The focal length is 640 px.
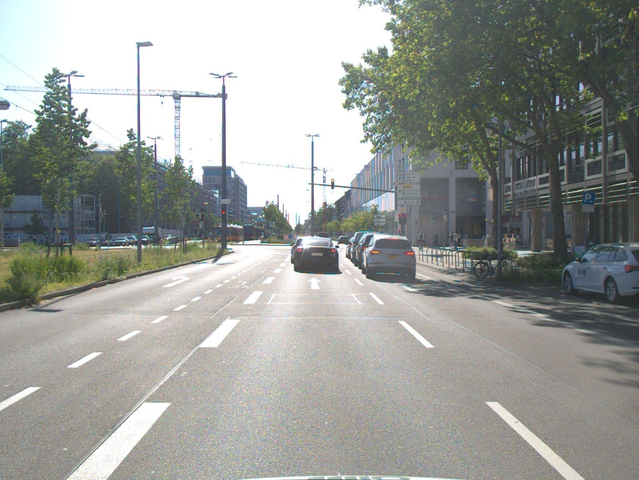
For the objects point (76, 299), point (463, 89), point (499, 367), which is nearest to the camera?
point (499, 367)

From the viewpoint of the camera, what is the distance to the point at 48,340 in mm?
9334

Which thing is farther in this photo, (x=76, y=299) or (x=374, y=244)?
(x=374, y=244)

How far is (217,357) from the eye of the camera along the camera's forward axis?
8154mm

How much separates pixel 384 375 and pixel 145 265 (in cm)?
1973

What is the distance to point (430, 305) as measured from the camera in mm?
14885

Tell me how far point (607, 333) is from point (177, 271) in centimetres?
1852

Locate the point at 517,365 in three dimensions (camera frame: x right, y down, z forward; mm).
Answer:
(2415, 1456, 7859)

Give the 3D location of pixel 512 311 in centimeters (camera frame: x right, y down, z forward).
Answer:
(421, 148, 1407)

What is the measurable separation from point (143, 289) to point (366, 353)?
10.9 m

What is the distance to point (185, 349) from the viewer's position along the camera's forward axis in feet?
28.8

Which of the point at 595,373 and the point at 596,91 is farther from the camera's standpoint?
the point at 596,91

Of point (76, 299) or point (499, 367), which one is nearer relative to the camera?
point (499, 367)

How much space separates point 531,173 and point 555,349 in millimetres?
42856

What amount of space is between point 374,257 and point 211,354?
16.3 metres

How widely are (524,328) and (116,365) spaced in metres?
7.07

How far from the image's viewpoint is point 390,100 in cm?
3174

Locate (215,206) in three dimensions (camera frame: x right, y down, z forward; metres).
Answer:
(-8.92, -2.72, 55.39)

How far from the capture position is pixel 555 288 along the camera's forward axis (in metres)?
20.8

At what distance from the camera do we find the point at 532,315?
13301mm

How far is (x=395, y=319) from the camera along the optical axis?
476 inches

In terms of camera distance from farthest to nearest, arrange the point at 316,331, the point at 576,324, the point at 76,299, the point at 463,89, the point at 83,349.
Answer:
the point at 463,89
the point at 76,299
the point at 576,324
the point at 316,331
the point at 83,349

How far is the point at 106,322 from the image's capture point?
11.4 meters
